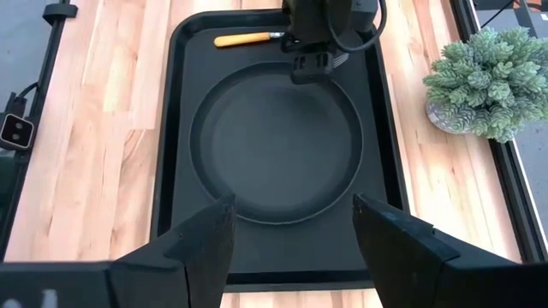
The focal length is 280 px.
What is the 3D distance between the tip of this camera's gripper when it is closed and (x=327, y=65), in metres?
0.29

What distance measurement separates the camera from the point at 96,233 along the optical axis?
0.40m

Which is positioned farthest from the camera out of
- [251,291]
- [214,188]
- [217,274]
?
[214,188]

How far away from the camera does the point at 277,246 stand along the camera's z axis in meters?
0.39

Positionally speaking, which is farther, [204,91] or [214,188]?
[204,91]

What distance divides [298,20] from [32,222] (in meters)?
0.47

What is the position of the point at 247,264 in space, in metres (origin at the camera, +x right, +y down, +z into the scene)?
(-0.034, 0.149, 0.382)

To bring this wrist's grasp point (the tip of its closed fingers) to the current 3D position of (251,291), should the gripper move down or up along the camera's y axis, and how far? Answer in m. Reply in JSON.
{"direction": "down", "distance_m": 0.156}

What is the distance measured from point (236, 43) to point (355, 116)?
24.5 centimetres

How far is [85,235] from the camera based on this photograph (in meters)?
0.40

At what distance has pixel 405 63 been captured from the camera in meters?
0.48

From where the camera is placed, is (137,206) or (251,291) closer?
(251,291)

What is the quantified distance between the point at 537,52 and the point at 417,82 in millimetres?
154

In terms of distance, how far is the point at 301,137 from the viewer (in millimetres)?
428

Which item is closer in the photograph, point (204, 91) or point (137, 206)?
point (137, 206)

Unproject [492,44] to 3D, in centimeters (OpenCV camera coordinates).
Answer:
(26.6, -13.5, 33.1)

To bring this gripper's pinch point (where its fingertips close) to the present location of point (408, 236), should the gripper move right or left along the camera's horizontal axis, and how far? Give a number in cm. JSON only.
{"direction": "right", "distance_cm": 2.5}

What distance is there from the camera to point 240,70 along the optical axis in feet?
1.47

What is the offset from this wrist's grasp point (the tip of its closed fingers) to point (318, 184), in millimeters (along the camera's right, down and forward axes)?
(59, 22, 298)

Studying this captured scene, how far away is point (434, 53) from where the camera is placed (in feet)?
1.58

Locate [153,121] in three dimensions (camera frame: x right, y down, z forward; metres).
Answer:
(-0.193, -0.057, 0.454)

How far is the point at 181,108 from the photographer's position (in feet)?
1.50

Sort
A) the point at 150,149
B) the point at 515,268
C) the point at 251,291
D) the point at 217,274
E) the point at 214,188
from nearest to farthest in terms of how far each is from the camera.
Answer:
the point at 515,268 < the point at 217,274 < the point at 251,291 < the point at 214,188 < the point at 150,149

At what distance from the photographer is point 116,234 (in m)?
0.40

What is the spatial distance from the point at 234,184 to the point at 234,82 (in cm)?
16.7

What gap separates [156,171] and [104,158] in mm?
97

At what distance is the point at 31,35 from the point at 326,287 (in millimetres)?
687
